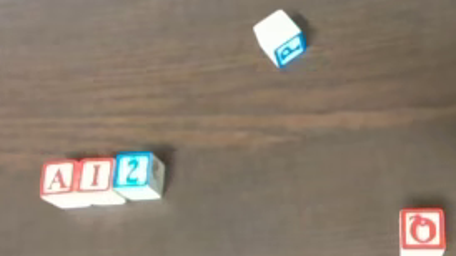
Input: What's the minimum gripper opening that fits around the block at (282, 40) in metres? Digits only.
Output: 0.035
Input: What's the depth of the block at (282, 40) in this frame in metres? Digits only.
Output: 0.450
